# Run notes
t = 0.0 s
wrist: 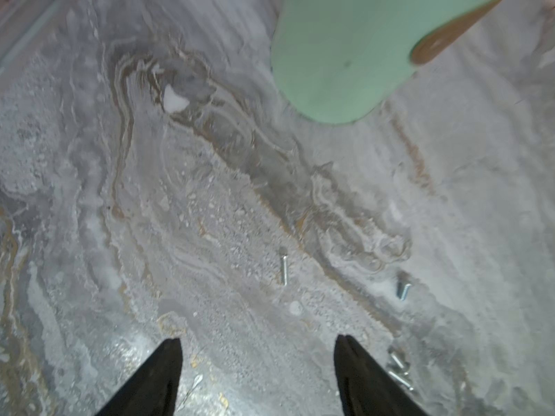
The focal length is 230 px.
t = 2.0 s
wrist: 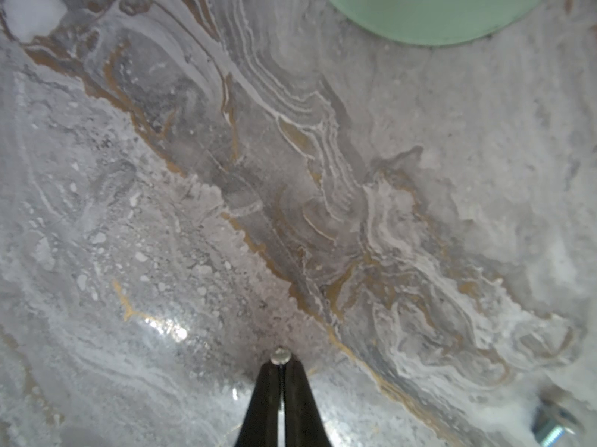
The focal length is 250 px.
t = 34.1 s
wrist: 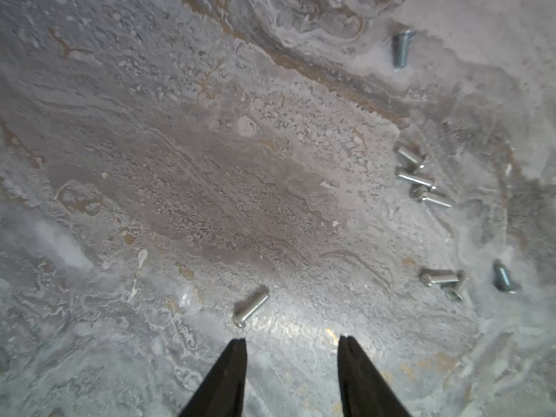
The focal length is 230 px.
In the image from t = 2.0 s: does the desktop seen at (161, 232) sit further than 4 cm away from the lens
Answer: Yes.
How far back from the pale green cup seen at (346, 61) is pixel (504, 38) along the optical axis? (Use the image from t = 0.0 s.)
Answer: 11.0 cm farther.
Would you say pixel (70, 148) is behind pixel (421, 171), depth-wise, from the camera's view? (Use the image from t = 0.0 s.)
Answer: No.
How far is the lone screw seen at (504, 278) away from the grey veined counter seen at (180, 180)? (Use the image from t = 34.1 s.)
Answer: About 20.6 cm apart.
